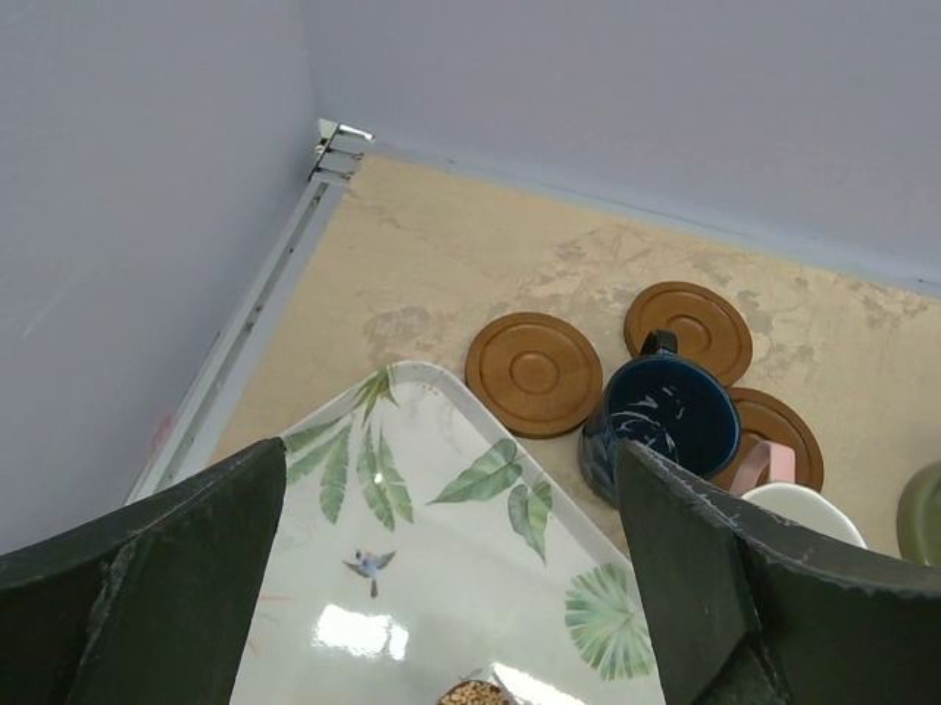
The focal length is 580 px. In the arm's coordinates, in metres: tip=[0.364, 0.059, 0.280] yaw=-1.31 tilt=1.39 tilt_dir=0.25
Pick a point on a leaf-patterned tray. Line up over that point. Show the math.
Leaf-patterned tray: pixel (433, 561)
Going straight down, the gripper lands at: (426, 604)
Gap right in the image ≈ 0.003 m
Gap up in the image ≈ 0.026 m
Image right, in the arm's axes = (cos(yaw), sin(yaw)) = (cos(-1.31), sin(-1.31)) = (0.258, -0.966)
Image up, in the arm's axes = (-sin(yaw), cos(yaw)) = (0.966, 0.258)
Move = gap right × image right + gap up × image up = 0.003 × (0.258, -0.966) + 0.026 × (0.966, 0.258) = (0.026, 0.004) m
Target = tip + move = (0.364, 0.059) + (0.026, 0.004) = (0.390, 0.063) m
Length of the move = √(0.026² + 0.004²) = 0.026 m
Already lined up (within 0.02 m)? 0.026 ≥ 0.02, so no
